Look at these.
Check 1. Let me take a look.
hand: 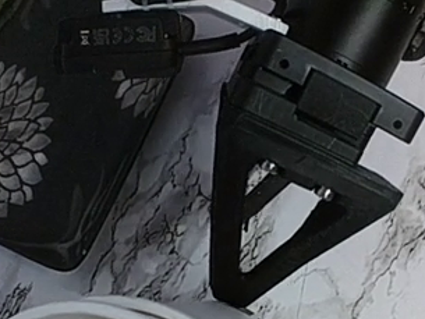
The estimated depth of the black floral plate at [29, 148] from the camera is 32.5 cm.
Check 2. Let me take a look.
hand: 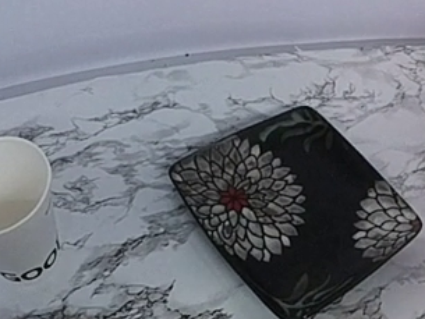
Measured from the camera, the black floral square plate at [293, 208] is 45.2 cm away.
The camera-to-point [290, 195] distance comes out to 46.0 cm.
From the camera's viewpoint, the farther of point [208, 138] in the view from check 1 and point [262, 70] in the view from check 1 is point [208, 138] in the view from check 1.
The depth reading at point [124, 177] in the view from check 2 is 46.7 cm.
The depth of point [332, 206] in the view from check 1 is 16.4 cm.
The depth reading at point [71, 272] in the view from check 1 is 30.2 cm.
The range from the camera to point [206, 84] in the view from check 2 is 56.3 cm.
